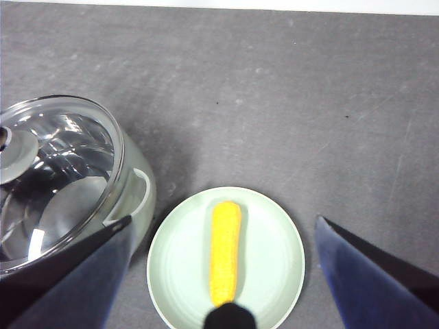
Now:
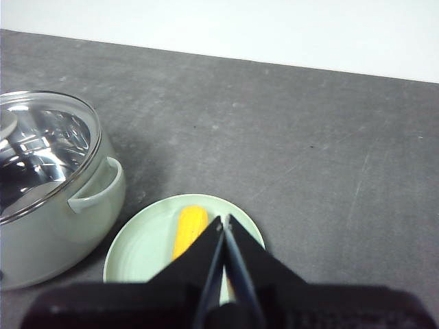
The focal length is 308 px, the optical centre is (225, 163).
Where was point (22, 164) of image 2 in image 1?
[50, 169]
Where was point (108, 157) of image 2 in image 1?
[134, 169]
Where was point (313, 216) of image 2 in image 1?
[351, 200]
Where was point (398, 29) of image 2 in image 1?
out of view
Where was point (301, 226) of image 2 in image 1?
[338, 212]
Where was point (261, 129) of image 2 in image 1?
[289, 99]
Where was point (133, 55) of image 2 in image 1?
[141, 17]
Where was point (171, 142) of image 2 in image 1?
[195, 124]
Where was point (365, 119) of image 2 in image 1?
[407, 76]
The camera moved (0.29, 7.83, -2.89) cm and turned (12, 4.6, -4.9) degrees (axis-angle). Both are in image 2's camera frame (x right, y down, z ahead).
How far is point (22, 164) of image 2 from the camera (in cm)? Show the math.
In image 1: (50, 169)
Lens distortion: small
With the camera's turn undone = (50, 169) rotated by (-12, -4.6, 4.9) degrees = (9, 219)
Parallax in y = 219 − 164 = 55 px
Pixels from centre = 219 − 163 = 56 px
Depth = (focal length × move down − pixels from centre × move ahead) ÷ parallax = (308 × 7.83 − 56 × (-2.89)) ÷ 55 = (2411.64 − (-161.84)) ÷ 55 = 2573.48 ÷ 55 = 46.8 cm
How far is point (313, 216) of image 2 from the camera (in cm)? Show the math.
In image 1: (351, 200)
Lens distortion: small
With the camera's turn undone = (351, 200) rotated by (-12, -4.6, 4.9) degrees = (322, 276)
Parallax in y = 276 − 216 = 60 px
Pixels from centre = 276 − 163 = 113 px
Depth = (focal length × move down − pixels from centre × move ahead) ÷ parallax = (308 × 7.83 − 113 × (-2.89)) ÷ 60 = (2411.64 − (-326.57)) ÷ 60 = 2738.21 ÷ 60 = 45.6 cm
